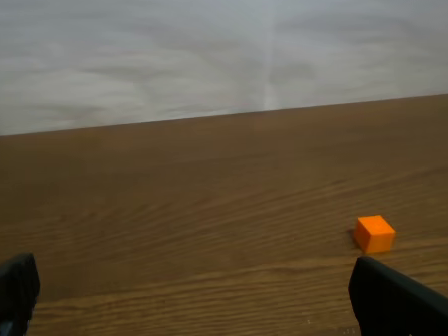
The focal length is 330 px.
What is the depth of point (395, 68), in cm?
67.4
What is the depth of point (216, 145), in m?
0.54
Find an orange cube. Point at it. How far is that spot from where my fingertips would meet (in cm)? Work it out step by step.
Where the fingertips would meet: pixel (191, 276), depth ≈ 9.6 cm
Orange cube: pixel (375, 232), depth ≈ 31.9 cm
Forward = object depth − fingertip depth = 31.9 − 9.6 = 22.3 cm
Right of the fingertips ≈ 18.3 cm
Down from the fingertips ≈ 3.9 cm
Total distance = √(forward² + right² + down²) = √(22.3² + 18.3² + 3.9²) = 29.1 cm
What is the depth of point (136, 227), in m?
0.37
